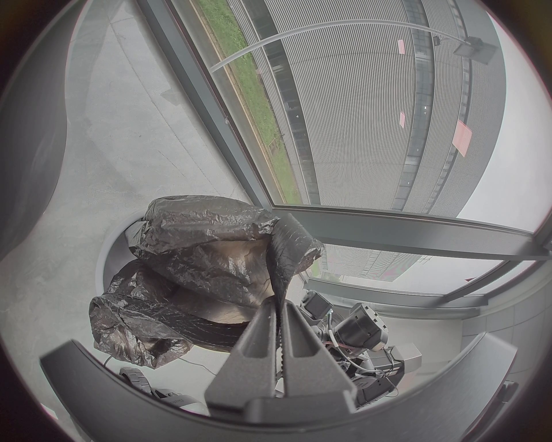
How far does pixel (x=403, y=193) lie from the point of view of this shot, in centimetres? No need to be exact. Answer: The camera is 49 centimetres from pixel (x=403, y=193).
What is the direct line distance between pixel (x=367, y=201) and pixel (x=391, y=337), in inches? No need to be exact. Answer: 86 inches or so.
